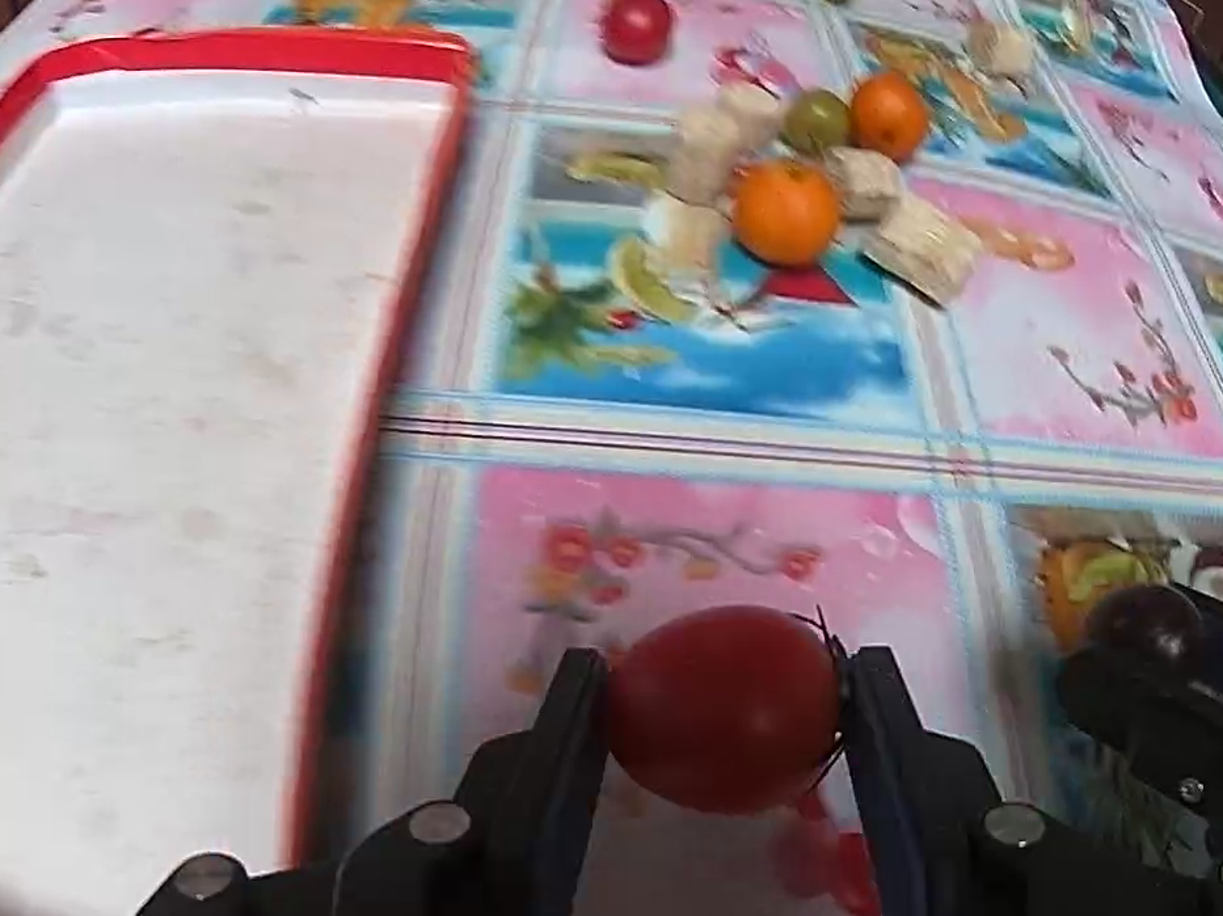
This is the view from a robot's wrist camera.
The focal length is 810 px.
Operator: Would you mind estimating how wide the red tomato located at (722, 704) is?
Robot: 3.1 centimetres
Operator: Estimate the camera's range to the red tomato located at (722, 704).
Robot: 10.0 centimetres
